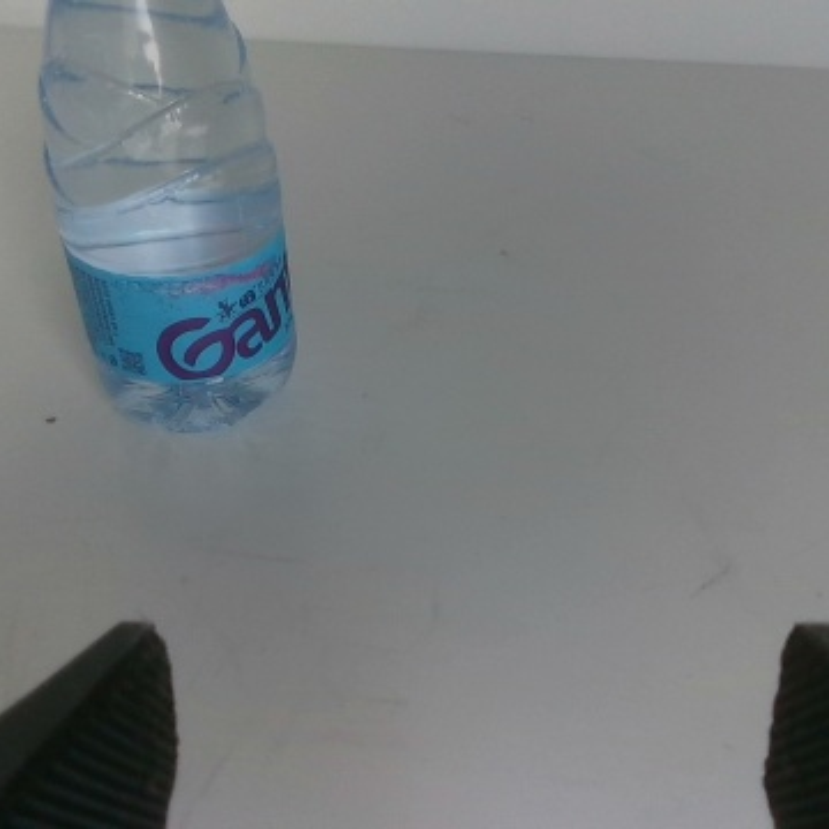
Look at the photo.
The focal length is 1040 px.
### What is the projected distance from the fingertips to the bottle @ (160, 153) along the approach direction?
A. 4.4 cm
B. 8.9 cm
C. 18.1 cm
C

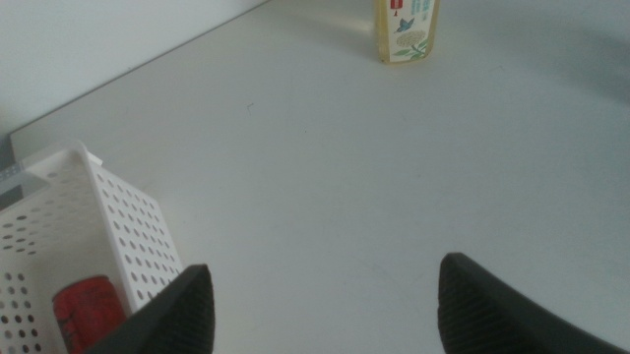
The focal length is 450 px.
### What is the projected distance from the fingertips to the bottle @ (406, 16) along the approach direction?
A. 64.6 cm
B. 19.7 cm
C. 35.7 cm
C

